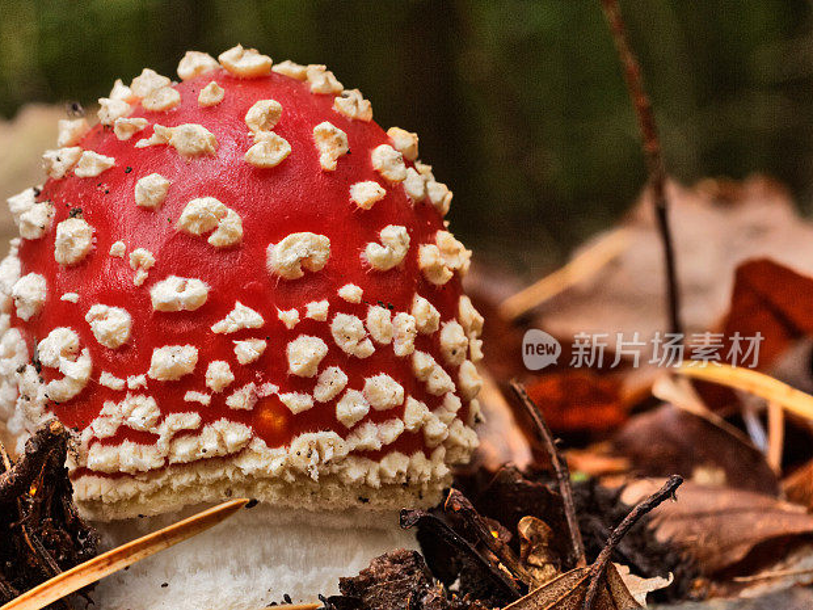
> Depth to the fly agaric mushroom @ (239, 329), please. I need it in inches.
4.9 inches.
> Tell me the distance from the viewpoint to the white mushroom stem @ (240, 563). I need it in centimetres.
13.1 centimetres.
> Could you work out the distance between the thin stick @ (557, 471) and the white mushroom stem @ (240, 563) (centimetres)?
3.2 centimetres.
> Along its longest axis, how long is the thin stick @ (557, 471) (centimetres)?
1.9 centimetres.
